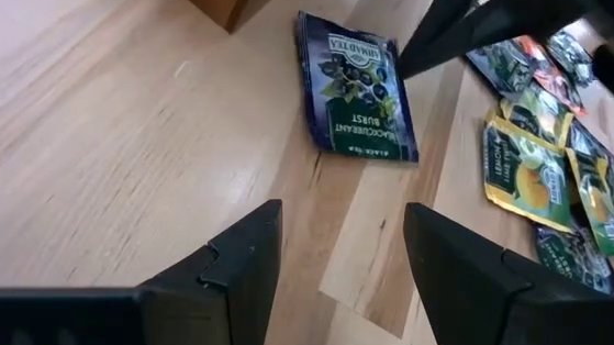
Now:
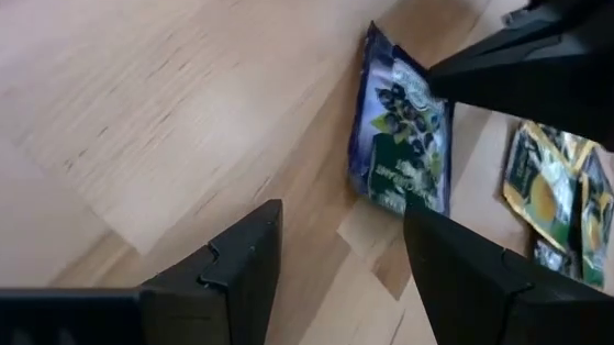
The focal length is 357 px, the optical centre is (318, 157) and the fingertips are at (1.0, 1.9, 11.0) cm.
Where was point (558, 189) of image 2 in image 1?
[545, 173]
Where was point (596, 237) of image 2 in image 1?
[604, 207]
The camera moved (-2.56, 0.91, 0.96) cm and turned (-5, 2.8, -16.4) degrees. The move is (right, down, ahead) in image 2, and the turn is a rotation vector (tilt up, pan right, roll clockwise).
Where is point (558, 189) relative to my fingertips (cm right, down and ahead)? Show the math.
In image 1: (545, 173)
Lens distortion: small
Corrected for the turn = (545, 173) rotated by (5, -2.8, 16.4) degrees = (511, 201)
Shift in x = 511 - 558 = -47 px
Pixels from centre = 511 - 318 = 193 px
Depth = (focal length · move right - pixels from centre · move ahead) / shift = (357 · (-2.56) - 193 · 0.96) / (-47) = (-913.92 - 185.28) / (-47) = -1099.2 / (-47) = 23.4 cm
Right of the camera ≈ 15.9 cm
Down from the camera ≈ 2.1 cm
From the fingertips = (right, down, depth) - fingertips = (15.9, 2.1, 23.4) - (1.0, 1.9, 11.0) = (14.9, 0.2, 12.4) cm
Between the fingers? no
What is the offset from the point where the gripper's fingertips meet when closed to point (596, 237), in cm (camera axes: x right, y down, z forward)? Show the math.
In image 1: (604, 207)
Lens distortion: small
Corrected for the turn = (604, 207) rotated by (5, -2.8, 16.4) degrees = (552, 247)
Shift in x = 552 - 596 = -44 px
Pixels from centre = 552 - 318 = 234 px
Depth = (focal length · move right - pixels from centre · move ahead) / shift = (357 · (-2.56) - 234 · 0.96) / (-44) = (-913.92 - 224.64) / (-44) = -1138.56 / (-44) = 25.9 cm
Right of the camera ≈ 20.5 cm
Down from the camera ≈ 5.9 cm
From the fingertips = (right, down, depth) - fingertips = (20.5, 5.9, 25.9) - (1.0, 1.9, 11.0) = (19.5, 4.0, 14.9) cm
Between the fingers? no
